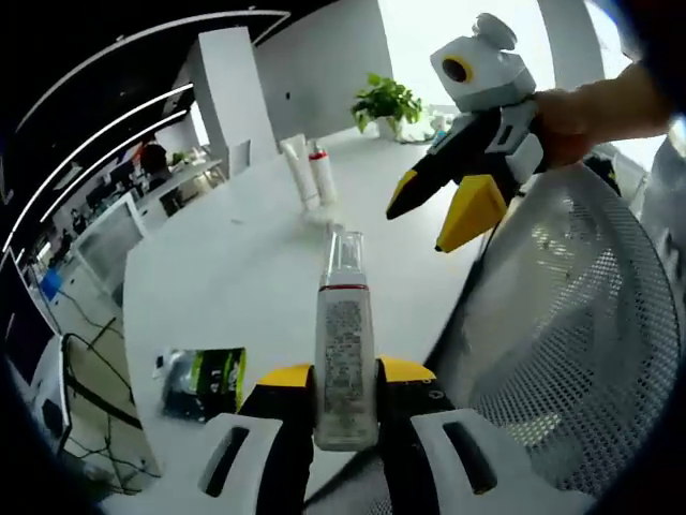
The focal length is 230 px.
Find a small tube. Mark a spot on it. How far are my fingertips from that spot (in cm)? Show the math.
Where the fingertips would meet: at (342, 345), depth ≈ 12.4 cm
Small tube: at (346, 426), depth ≈ 7.5 cm
Ahead = object depth - fingertip depth = 7.5 - 12.4 = -4.9 cm
Right of the fingertips ≈ 0.2 cm
Down from the fingertips ≈ 1.9 cm
Total distance = sqrt(ahead^2 + right^2 + down^2) = sqrt((-4.9)^2 + 0.2^2 + 1.9^2) = 5.3 cm
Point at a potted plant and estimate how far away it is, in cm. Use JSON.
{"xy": [387, 102], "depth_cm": 91.8}
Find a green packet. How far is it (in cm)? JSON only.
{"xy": [204, 383], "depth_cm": 22.8}
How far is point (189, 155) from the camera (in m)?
3.90
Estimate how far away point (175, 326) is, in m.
0.32
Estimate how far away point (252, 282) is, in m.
0.38
